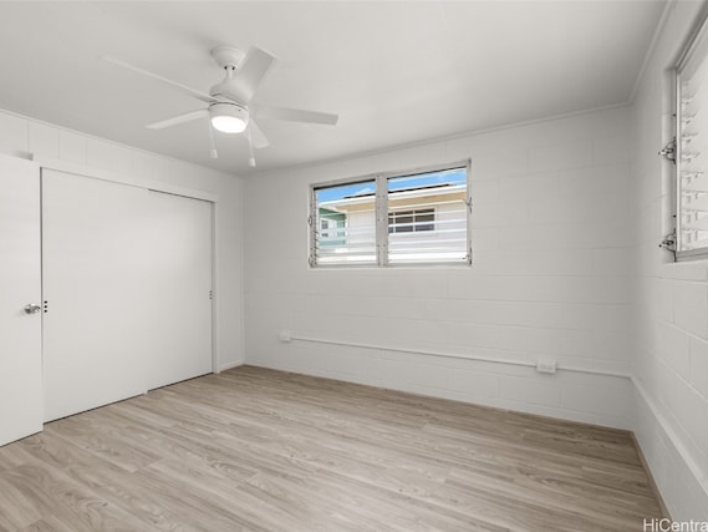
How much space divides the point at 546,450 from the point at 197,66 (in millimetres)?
3409

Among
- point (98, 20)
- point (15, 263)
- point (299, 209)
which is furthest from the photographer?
point (299, 209)

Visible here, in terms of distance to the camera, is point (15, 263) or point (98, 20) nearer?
point (98, 20)

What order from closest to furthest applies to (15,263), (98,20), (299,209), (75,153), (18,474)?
(98,20)
(18,474)
(15,263)
(75,153)
(299,209)

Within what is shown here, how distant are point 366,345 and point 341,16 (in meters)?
3.04

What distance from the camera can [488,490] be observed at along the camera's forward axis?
6.77 feet

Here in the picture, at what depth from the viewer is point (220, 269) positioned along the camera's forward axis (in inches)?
180

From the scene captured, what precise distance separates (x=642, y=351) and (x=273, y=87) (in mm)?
3093

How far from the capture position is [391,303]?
3846 mm

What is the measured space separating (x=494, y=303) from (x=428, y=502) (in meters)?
1.87

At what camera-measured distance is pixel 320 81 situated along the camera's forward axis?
2437 mm

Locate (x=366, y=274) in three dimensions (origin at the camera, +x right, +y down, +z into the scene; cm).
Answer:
(13, 10, 399)

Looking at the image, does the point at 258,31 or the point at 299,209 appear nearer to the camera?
the point at 258,31

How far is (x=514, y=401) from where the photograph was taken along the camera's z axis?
10.5 feet

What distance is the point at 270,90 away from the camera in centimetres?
253

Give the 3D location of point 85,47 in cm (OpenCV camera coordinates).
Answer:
(-154, -125, 203)

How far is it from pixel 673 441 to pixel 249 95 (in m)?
2.71

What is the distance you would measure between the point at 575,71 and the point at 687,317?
1668mm

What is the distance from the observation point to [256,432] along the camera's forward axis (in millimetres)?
2792

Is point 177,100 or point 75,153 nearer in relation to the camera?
point 177,100

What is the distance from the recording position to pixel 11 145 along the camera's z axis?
2.82m

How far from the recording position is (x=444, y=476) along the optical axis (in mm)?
2201

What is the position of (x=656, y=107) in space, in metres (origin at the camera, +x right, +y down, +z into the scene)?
(1.70, -0.89, 2.07)
